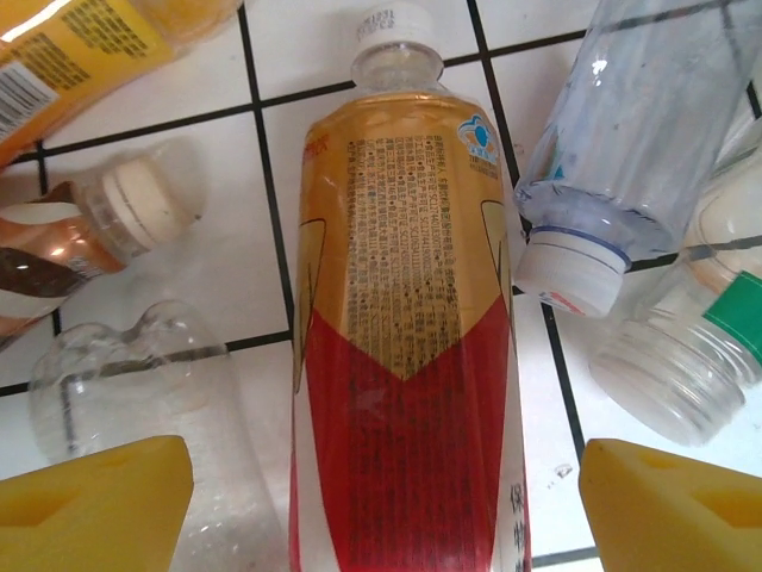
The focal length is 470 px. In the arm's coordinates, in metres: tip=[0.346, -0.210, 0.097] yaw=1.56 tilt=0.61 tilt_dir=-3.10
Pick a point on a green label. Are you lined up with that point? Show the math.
Green label: at (741, 312)
Where the gripper would land if lowered straight down: (388, 439)
Offset right in the picture ~ 0.100 m
Offset up in the picture ~ 0.033 m
Picture right, in the arm's axes = (cos(yaw), sin(yaw)) = (cos(1.56), sin(1.56)) = (0.011, 1.000)
Picture up, in the arm's axes = (-sin(yaw), cos(yaw)) = (-1.000, 0.011)
Move = offset right * picture right + offset up * picture up = 0.100 * (0.011, 1.000) + 0.033 * (-1.000, 0.011) = (-0.032, 0.100) m
New position = tip + move = (0.346, -0.210) + (-0.032, 0.100) = (0.314, -0.110) m
Distance to move = sqrt((-0.032)**2 + 0.100**2) = 0.105 m
Lined up (within 0.02 m)? 0.105 >= 0.02, so no
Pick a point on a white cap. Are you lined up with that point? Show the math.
White cap: at (573, 272)
Where the gripper would land if lowered straight down: (388, 439)
Offset right in the picture ~ 0.057 m
Offset up in the picture ~ 0.046 m
Picture right, in the arm's axes = (cos(yaw), sin(yaw)) = (cos(1.56), sin(1.56)) = (0.011, 1.000)
Picture up, in the arm's axes = (-sin(yaw), cos(yaw)) = (-1.000, 0.011)
Move = offset right * picture right + offset up * picture up = 0.057 * (0.011, 1.000) + 0.046 * (-1.000, 0.011) = (-0.045, 0.058) m
New position = tip + move = (0.346, -0.210) + (-0.045, 0.058) = (0.301, -0.152) m
Distance to move = sqrt((-0.045)**2 + 0.058**2) = 0.073 m
Lined up (within 0.02 m)? 0.073 >= 0.02, so no
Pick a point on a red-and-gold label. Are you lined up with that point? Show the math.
Red-and-gold label: at (406, 358)
Where the gripper would land if lowered straight down: (388, 439)
Offset right in the picture ~ 0.005 m
Offset up in the picture ~ 0.020 m
Picture right, in the arm's axes = (cos(yaw), sin(yaw)) = (cos(1.56), sin(1.56)) = (0.011, 1.000)
Picture up, in the arm's axes = (-sin(yaw), cos(yaw)) = (-1.000, 0.011)
Move = offset right * picture right + offset up * picture up = 0.005 * (0.011, 1.000) + 0.020 * (-1.000, 0.011) = (-0.020, 0.005) m
New position = tip + move = (0.346, -0.210) + (-0.020, 0.005) = (0.326, -0.205) m
Distance to move = sqrt((-0.020)**2 + 0.005**2) = 0.021 m
Lined up (within 0.02 m)? 0.021 >= 0.02, so no
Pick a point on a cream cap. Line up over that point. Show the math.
Cream cap: at (148, 201)
Where the gripper would land if lowered straight down: (388, 439)
Offset right in the picture ~ -0.088 m
Offset up in the picture ~ 0.076 m
Picture right, in the arm's axes = (cos(yaw), sin(yaw)) = (cos(1.56), sin(1.56)) = (0.011, 1.000)
Picture up, in the arm's axes = (-sin(yaw), cos(yaw)) = (-1.000, 0.011)
Move = offset right * picture right + offset up * picture up = -0.088 * (0.011, 1.000) + 0.076 * (-1.000, 0.011) = (-0.077, -0.087) m
New position = tip + move = (0.346, -0.210) + (-0.077, -0.087) = (0.269, -0.297) m
Distance to move = sqrt((-0.077)**2 + (-0.087)**2) = 0.116 m
Lined up to begin with (within 0.02 m)? 0.116 >= 0.02, so no
